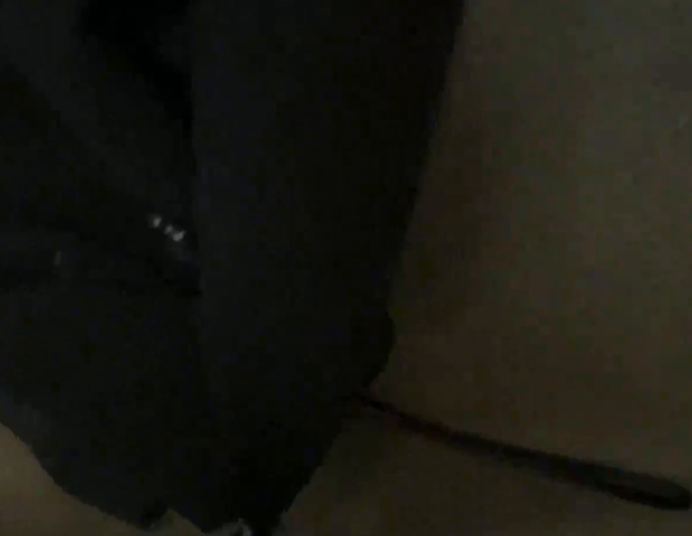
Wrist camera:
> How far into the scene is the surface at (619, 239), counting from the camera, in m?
0.110m.
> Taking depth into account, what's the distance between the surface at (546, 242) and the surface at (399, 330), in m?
0.044m.
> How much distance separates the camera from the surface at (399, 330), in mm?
145mm.
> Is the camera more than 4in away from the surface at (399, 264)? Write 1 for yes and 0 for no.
1
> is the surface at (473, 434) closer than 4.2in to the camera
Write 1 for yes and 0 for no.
0
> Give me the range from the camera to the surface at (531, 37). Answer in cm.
9.9cm.
